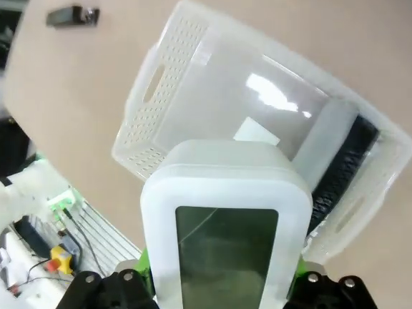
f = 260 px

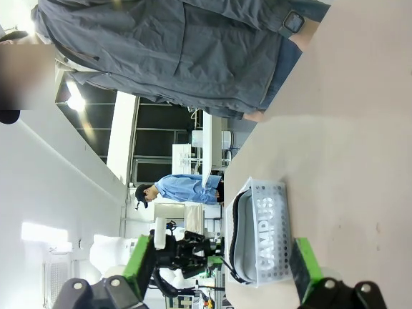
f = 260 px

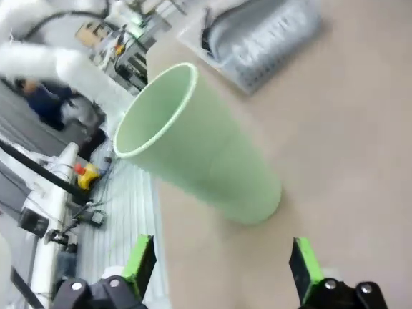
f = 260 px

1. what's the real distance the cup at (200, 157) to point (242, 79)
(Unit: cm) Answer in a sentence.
The actual distance between the cup at (200, 157) and point (242, 79) is close to 23.2 centimetres.
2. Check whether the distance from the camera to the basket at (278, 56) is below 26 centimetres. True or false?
false
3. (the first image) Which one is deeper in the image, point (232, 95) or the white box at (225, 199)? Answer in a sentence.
Between the white box at (225, 199) and point (232, 95), the more distant from the lens is point (232, 95).
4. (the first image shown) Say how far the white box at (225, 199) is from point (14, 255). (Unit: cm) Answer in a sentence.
The vector from the white box at (225, 199) to point (14, 255) has a length of 107.4 centimetres.
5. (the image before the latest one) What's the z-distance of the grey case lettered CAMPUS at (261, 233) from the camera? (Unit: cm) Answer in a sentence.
From where the picture was taken, the grey case lettered CAMPUS at (261, 233) is about 45.6 centimetres away.
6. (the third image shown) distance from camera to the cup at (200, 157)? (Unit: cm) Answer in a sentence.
The z-distance from the camera to the cup at (200, 157) is 17.8 centimetres.
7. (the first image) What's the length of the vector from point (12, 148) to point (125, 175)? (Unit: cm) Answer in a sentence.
From point (12, 148) to point (125, 175) it is 196.6 centimetres.
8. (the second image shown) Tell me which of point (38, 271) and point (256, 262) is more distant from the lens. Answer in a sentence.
Of the pair point (38, 271) and point (256, 262), the one farther out is point (38, 271).
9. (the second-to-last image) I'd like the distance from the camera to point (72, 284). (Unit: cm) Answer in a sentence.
The camera sees point (72, 284) at a depth of 8.5 centimetres.
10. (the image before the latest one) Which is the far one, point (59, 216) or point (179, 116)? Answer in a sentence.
Of point (59, 216) and point (179, 116), the one farther from the camera is point (179, 116).
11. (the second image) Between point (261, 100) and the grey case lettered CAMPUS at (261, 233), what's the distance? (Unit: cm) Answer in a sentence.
Between point (261, 100) and the grey case lettered CAMPUS at (261, 233), the distance is 33.6 centimetres.
